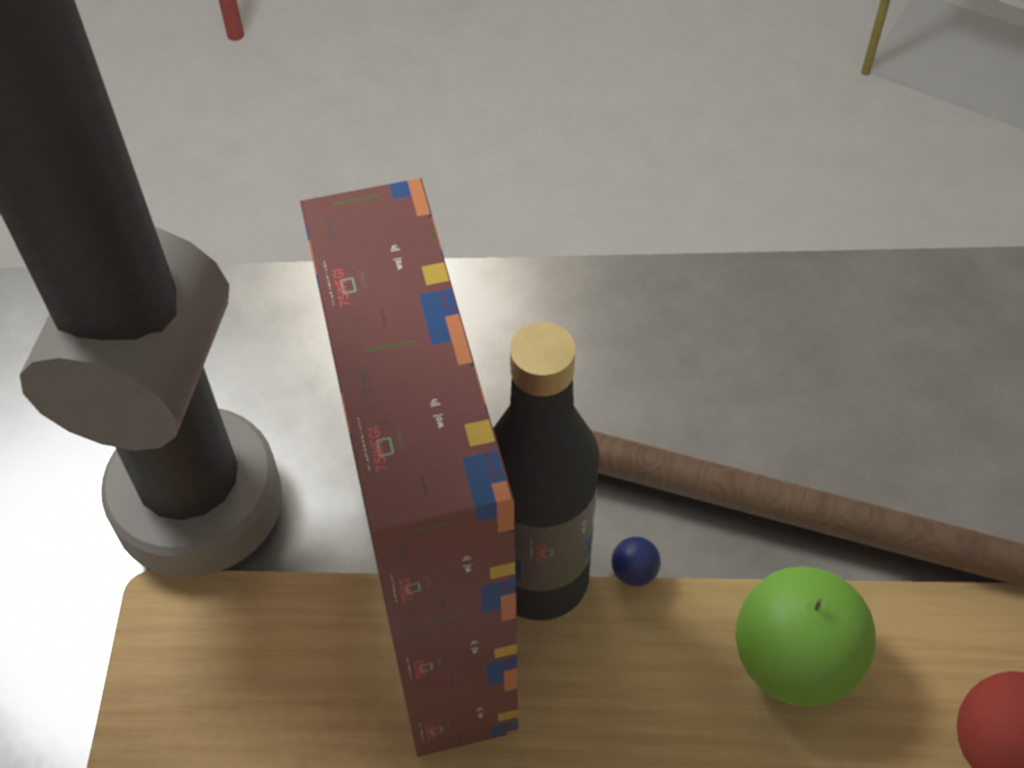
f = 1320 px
Estimate, in the real 3D scene, the distance from the bottle near 548,473 to the box near 422,460. Answer in cm.
Answer: Roughly 13.1 cm.
Estimate, in the real 3D scene, the distance from the ball near 636,561 to the spot at 954,254. Answer in cm.
Answer: Roughly 35.2 cm.
Estimate, in the real 3D scene, the distance from the spot at 156,194 to the spot at 416,515. Answer in cm.
Answer: Roughly 152.7 cm.
Estimate, in the real 3D scene, the distance from the spot at 57,437 to the spot at 832,578. Answer in cm.
Answer: Roughly 49.4 cm.
Estimate, in the real 3D scene, the distance from the spot at 453,111 to the spot at 119,402. Answer in cm.
Answer: Roughly 143.9 cm.
